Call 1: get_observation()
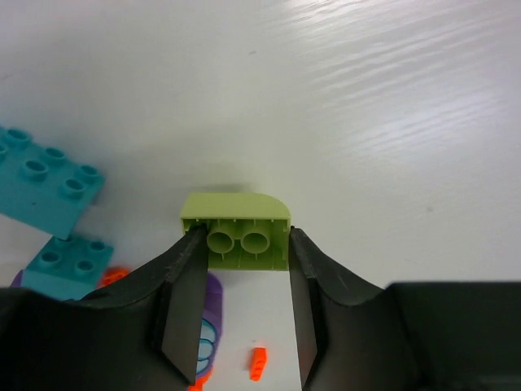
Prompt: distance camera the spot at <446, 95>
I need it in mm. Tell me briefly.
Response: The depth is 155 mm.

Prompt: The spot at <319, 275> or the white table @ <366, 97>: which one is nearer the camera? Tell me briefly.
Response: The spot at <319, 275> is in front.

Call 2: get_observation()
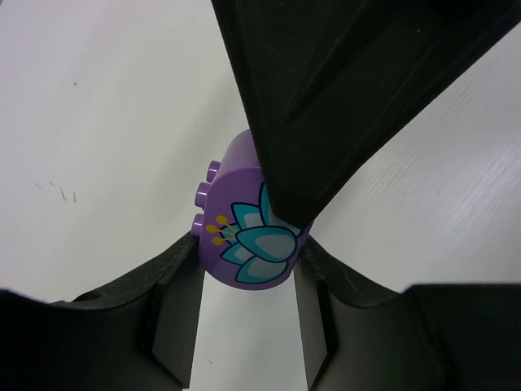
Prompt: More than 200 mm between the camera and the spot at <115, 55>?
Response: yes

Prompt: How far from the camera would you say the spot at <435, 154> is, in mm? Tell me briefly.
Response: Roughly 316 mm from the viewpoint.

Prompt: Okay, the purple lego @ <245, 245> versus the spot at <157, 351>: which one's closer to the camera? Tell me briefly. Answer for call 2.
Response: The spot at <157, 351> is closer.

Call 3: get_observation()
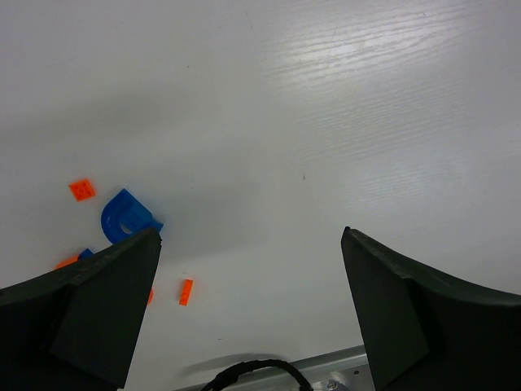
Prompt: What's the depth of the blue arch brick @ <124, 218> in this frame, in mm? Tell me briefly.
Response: I'd estimate 273 mm.

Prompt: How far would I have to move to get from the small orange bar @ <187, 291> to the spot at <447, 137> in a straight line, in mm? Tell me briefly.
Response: Roughly 281 mm in a straight line.

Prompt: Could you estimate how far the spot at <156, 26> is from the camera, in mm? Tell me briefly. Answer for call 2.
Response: That's 369 mm.

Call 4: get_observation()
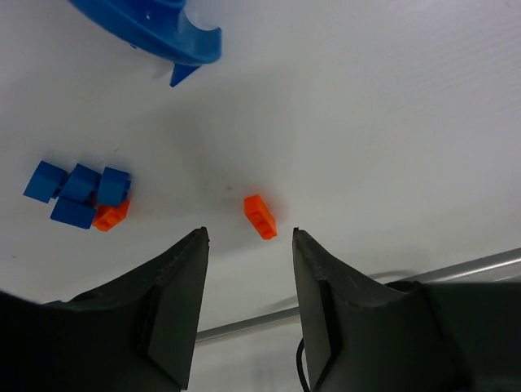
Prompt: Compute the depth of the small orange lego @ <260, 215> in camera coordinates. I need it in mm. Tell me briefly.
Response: About 153 mm.

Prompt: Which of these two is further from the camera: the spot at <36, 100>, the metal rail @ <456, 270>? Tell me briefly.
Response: The metal rail @ <456, 270>, by depth.

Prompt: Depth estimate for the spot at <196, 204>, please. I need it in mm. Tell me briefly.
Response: Somewhere near 156 mm.

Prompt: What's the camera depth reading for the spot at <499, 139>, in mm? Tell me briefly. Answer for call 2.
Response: It's 305 mm away.

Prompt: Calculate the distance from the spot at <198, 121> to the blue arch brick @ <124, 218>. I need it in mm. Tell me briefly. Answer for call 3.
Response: That's roughly 104 mm.

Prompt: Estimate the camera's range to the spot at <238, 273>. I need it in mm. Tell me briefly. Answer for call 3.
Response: Depth: 313 mm.

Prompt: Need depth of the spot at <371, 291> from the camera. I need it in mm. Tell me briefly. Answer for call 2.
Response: Roughly 75 mm from the viewpoint.

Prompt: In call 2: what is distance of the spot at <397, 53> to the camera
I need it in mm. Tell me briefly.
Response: Approximately 72 mm.

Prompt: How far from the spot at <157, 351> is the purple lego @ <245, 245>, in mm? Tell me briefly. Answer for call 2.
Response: I'd say 50 mm.

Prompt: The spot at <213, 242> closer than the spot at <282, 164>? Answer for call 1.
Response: yes

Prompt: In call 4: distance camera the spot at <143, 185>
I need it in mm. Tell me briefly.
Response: Looks like 144 mm.

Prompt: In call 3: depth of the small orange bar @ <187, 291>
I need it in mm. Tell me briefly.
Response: Close to 309 mm.

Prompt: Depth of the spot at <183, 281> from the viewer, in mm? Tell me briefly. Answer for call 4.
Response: About 104 mm from the camera.

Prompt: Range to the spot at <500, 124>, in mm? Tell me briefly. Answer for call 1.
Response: That's 164 mm.

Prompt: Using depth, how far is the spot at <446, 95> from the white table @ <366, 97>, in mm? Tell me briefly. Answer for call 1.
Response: Around 40 mm, point to point.

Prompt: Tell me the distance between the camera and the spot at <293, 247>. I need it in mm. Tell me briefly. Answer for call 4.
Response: I'd say 149 mm.

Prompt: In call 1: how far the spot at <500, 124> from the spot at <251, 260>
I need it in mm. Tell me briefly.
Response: approx 146 mm

